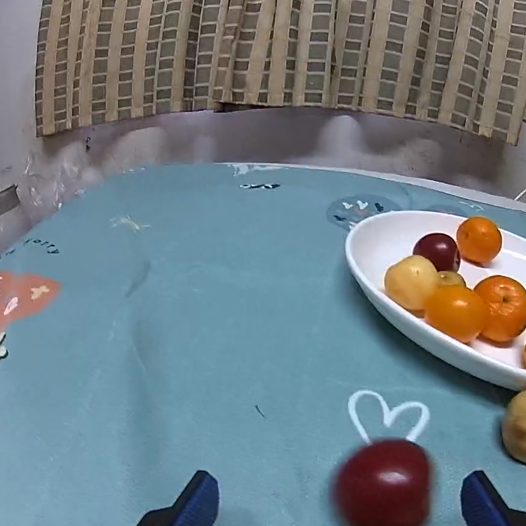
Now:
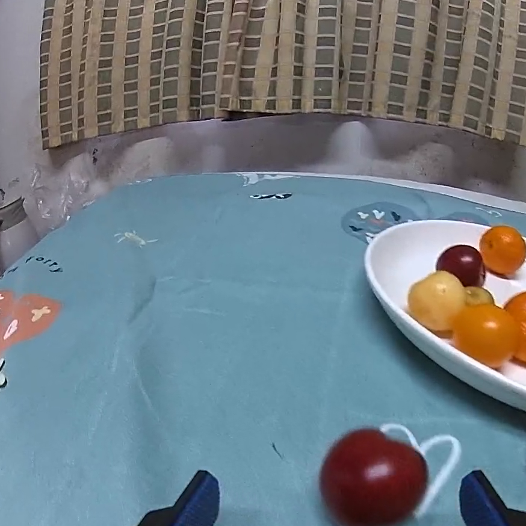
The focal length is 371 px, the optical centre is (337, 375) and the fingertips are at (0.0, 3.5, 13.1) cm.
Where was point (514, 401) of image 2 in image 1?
[481, 372]
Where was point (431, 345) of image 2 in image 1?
[404, 321]
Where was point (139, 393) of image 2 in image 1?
[134, 361]
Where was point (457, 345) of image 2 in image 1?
[428, 321]
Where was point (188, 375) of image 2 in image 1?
[181, 348]
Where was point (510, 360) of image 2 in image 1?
[478, 337]
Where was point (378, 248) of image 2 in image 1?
[358, 235]
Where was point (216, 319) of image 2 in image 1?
[208, 299]
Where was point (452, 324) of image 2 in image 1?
[424, 303]
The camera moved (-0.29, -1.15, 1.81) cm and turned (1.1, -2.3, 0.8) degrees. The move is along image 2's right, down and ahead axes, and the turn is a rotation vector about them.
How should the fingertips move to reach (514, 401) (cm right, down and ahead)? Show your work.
Match in image 1: (481, 372)
Lens distortion: too large to triangulate
Depth ≈ 17.0 cm
Right of the camera ≈ 8.9 cm
Down from the camera ≈ 1.3 cm
Offset = (right, down, depth) - fingertips = (8.9, 1.3, 17.0) - (0.0, 3.5, 13.1) = (8.9, -2.2, 3.9) cm
Between the fingers? no
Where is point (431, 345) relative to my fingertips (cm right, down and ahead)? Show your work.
Match in image 1: (404, 321)
Lens distortion: small
Without the rotation = (404, 321) rotated by (-1.1, 2.3, -0.8) degrees = (419, 327)
Disparity in y = 327 - 345 = -18 px
Pixels from centre = 327 - 375 = -48 px
Depth = (focal length * move down - pixels from centre * move ahead) / disparity = (371 * (-1.15) - (-48) * 1.81) / (-18) = (-426.65 - (-86.88)) / (-18) = -339.77 / (-18) = 18.9 cm
Right of the camera = (x - centre x) * depth / focal length = (431 - 337) * 18.9 / 371 = 4.8 cm
Down from the camera = (y - centre y) * depth / focal length = (345 - 375) * 18.9 / 371 = -1.5 cm
Offset = (right, down, depth) - fingertips = (4.8, -1.5, 18.9) - (0.0, 3.5, 13.1) = (4.8, -5.0, 5.8) cm
Between the fingers? no
